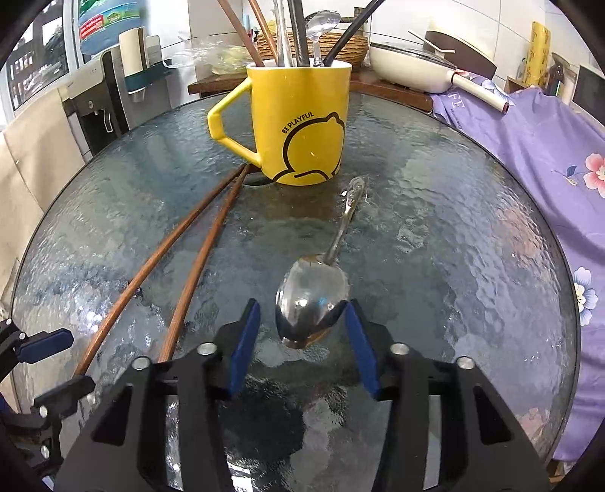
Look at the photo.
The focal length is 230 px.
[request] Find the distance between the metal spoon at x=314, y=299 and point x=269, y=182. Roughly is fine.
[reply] 5 inches
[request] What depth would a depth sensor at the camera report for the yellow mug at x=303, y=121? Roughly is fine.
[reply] 6 inches
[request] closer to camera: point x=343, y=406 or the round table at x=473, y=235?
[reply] point x=343, y=406
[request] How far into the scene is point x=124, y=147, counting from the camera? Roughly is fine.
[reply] 11 inches
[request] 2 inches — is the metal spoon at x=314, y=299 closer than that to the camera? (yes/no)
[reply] no
